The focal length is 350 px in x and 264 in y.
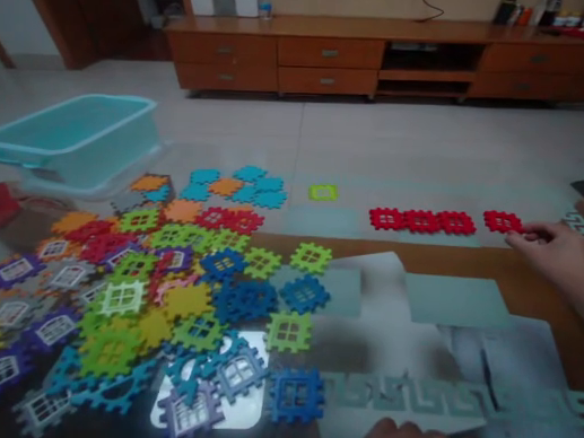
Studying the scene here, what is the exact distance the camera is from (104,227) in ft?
1.896

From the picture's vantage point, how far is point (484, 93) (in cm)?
164.1

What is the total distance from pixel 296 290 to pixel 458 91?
182.4cm

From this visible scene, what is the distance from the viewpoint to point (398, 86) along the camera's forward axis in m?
1.668

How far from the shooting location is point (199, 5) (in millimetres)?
1596

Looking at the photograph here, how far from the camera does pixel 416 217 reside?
0.581m

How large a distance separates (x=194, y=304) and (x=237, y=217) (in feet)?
0.587

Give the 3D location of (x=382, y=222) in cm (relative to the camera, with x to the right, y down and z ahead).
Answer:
(14.5, 0.5, 57.0)

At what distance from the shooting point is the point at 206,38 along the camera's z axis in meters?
1.440

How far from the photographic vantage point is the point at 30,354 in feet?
1.492

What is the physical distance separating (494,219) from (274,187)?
37.2 cm

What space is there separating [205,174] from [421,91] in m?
1.546

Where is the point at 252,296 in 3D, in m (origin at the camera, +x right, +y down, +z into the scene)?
(-0.046, 0.119, 0.484)

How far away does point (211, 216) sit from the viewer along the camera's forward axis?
1.945 feet

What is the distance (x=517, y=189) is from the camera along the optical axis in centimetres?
146.4

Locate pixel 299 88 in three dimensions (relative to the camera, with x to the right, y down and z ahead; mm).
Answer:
(35, -887, 1671)
